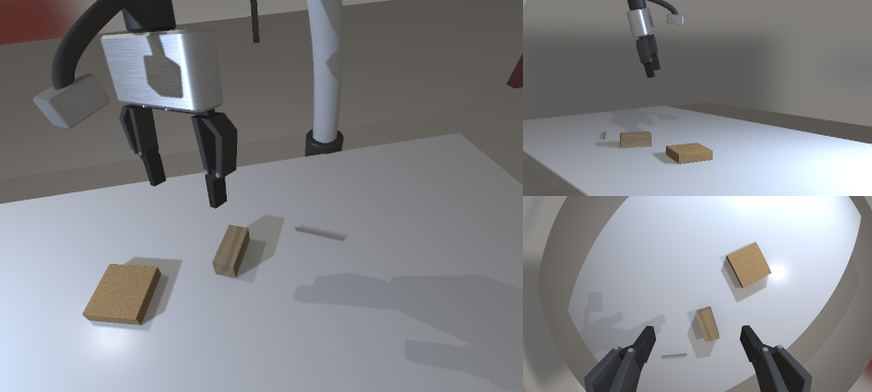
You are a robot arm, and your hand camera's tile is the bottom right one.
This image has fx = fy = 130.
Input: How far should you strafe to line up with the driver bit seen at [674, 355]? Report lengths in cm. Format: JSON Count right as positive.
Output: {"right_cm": -7.0}
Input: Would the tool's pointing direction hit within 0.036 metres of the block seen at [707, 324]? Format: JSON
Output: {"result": false}
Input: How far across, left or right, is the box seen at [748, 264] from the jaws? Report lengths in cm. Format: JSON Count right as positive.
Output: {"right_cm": 11.9}
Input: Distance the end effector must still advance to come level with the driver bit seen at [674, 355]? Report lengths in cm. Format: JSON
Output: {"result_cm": 16.1}
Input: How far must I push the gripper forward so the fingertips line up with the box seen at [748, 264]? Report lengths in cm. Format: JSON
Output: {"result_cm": 17.1}
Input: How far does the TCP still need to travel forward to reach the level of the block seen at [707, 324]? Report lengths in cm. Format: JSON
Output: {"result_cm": 14.4}
